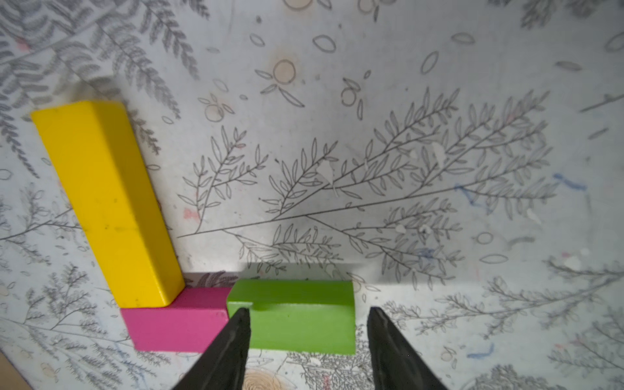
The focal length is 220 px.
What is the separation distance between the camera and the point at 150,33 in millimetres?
86

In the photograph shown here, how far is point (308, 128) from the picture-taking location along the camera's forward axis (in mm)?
91

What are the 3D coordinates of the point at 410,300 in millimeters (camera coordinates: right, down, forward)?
(51, 49, 110)

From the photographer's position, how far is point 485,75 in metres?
0.078

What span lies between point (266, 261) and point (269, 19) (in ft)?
0.321

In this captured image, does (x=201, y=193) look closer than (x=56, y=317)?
Yes

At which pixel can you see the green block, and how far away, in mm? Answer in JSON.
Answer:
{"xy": [296, 318], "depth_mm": 101}

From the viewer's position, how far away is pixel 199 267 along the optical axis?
11.8 centimetres

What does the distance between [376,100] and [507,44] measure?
0.150 ft

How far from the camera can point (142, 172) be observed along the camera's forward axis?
0.329ft

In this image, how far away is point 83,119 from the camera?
0.276ft

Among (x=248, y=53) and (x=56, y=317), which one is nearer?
(x=248, y=53)

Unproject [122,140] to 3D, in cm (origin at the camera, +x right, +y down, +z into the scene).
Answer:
(-7.9, -2.2, 9.3)

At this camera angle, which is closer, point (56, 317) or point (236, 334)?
point (236, 334)

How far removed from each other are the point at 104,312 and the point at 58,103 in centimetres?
11.5

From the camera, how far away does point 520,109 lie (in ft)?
0.263

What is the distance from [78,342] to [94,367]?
0.022m

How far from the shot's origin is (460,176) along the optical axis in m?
0.090
